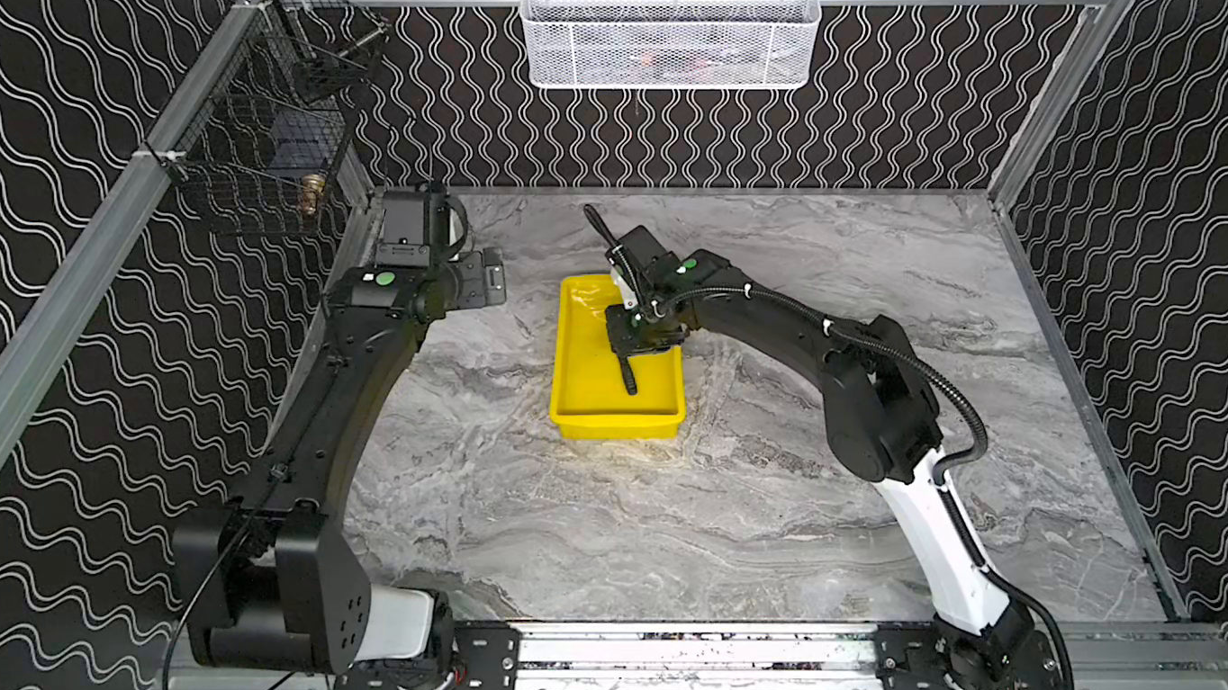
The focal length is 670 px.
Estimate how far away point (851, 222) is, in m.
1.184
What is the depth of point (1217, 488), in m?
0.776
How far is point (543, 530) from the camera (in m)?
0.859
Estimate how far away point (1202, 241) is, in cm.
120.0
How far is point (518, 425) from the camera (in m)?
0.948
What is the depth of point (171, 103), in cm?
76.3
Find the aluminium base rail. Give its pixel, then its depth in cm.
(561, 665), 77.2 cm
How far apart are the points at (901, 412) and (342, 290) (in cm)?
50.3
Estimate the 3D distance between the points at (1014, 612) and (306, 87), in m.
1.054
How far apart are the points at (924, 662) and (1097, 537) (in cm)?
29.6
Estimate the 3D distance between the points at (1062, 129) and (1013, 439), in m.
0.519
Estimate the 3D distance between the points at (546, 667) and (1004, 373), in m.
0.750
